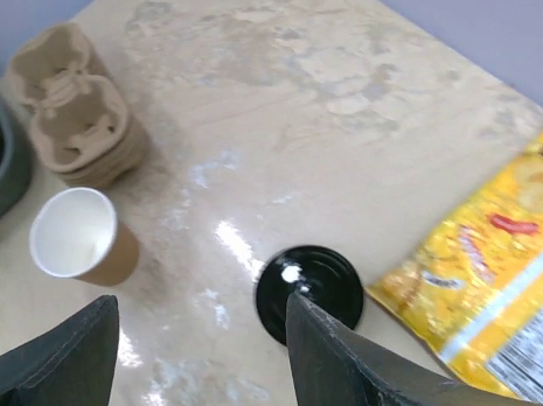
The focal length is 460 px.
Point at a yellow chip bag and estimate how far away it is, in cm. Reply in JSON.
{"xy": [482, 289], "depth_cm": 36.3}
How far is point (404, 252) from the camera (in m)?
0.416
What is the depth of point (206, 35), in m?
0.571
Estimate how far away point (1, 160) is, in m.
0.557
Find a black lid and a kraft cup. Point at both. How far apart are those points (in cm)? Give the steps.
Black lid: pixel (317, 272), depth ≈ 39.3 cm
Kraft cup: pixel (81, 242), depth ≈ 47.2 cm
Gap in the image plane ≈ 22.5 cm
Depth gap = 47.2 - 39.3 = 7.9 cm
Straight-line distance = √(gap in the image plane² + depth gap²) = √(22.5² + 7.9²) = 23.8 cm
